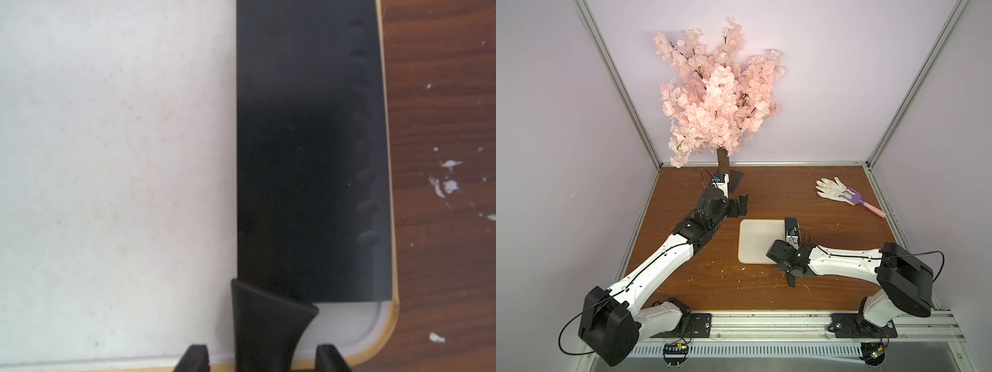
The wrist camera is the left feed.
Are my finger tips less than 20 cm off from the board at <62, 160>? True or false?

True.

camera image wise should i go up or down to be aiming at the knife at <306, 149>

Up in the wrist-cam view.

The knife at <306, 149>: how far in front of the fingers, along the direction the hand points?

Approx. 4.6 cm.

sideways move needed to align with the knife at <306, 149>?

Estimate: 2.4 cm right.

